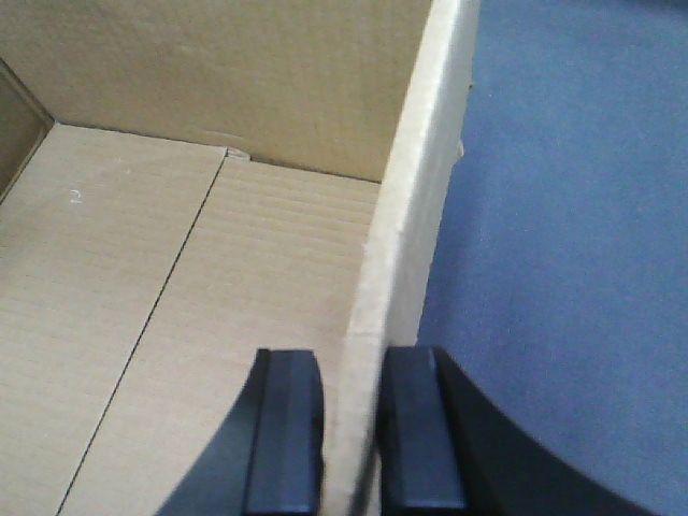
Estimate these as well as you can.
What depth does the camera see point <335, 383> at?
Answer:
Approximately 29.3 centimeters.
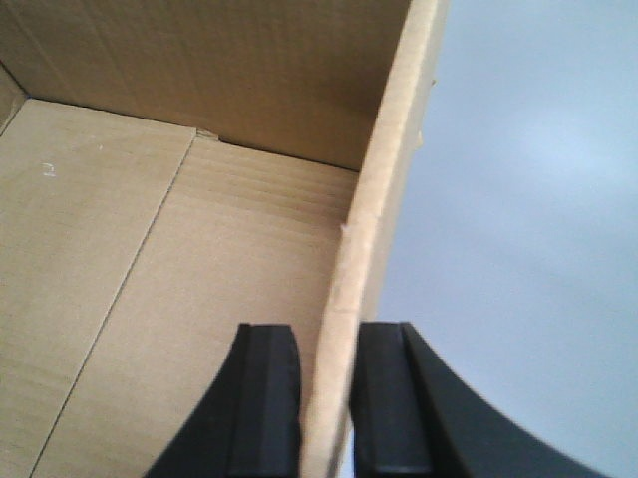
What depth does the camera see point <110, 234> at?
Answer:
Approximately 31.9 centimeters.
